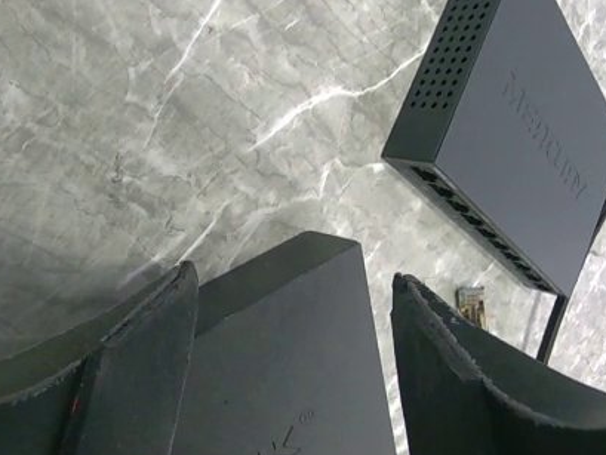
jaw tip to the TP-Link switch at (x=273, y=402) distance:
4 centimetres.
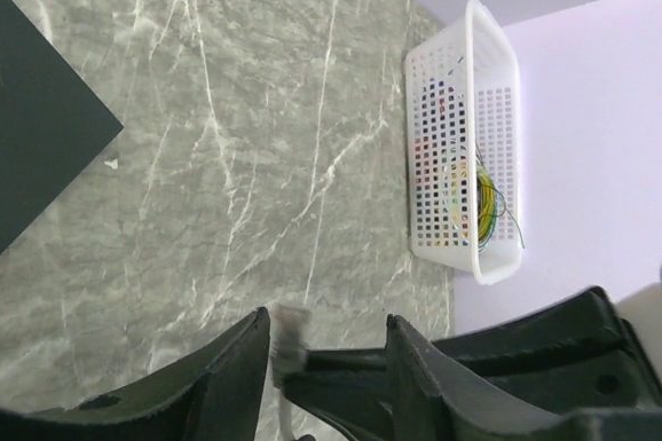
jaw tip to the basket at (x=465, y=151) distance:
45 centimetres.
